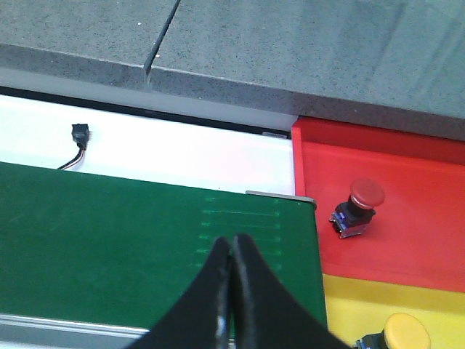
- The gripper tips — how far from the red button at (367,193)?
- 0.319 meters
- From the wrist cam's point of view, where is the yellow button at (404,332) relative to the gripper's aim, horizontally and vertically?
- right 0.141 meters / down 0.165 meters
- How much should the claw move across and up or down to aim at the yellow tray at (359,305)?
- right 0.134 meters / down 0.205 meters
- What's the sideways correction so the jaws line up with the red tray at (412,243)?
- right 0.222 meters
- fingertips to the black connector at (80,132) under 0.9 meters?
- yes
